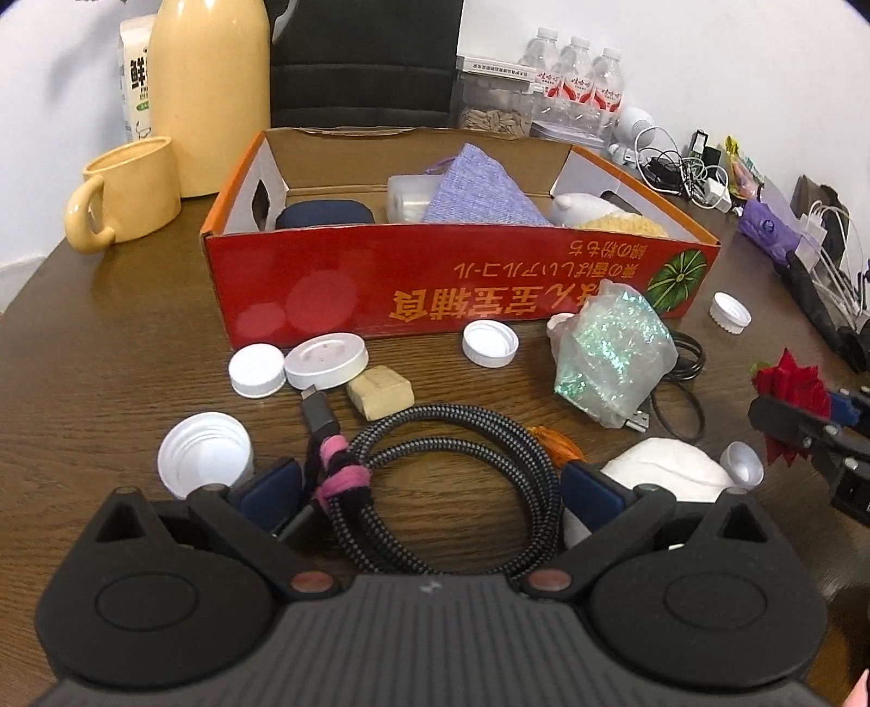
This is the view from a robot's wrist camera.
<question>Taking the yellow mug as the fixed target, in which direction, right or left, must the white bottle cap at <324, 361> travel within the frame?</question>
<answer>left</answer>
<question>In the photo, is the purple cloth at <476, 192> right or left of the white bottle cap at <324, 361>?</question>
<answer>right</answer>
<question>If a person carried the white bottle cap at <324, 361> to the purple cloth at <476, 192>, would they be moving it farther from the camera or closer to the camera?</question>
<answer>farther</answer>
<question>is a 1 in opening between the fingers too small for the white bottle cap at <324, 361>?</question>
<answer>yep</answer>
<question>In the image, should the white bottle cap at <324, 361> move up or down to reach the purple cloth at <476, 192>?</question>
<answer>up</answer>
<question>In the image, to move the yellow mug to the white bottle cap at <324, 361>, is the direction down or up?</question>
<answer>down</answer>
